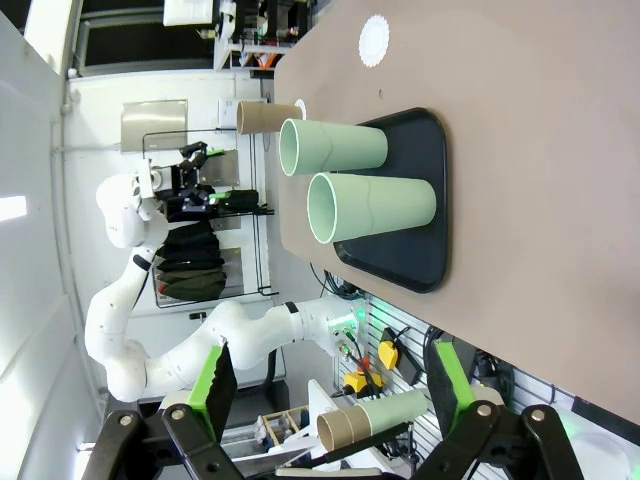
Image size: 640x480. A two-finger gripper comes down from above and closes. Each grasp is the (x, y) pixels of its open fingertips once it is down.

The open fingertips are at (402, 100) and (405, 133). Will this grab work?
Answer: Yes

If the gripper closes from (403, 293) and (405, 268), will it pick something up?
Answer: Yes

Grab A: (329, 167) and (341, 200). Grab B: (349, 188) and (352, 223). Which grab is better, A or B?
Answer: A

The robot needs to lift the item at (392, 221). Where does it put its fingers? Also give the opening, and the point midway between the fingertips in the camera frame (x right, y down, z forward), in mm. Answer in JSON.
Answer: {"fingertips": [[348, 168], [354, 243]], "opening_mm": 90, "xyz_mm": [35, -52, 431]}

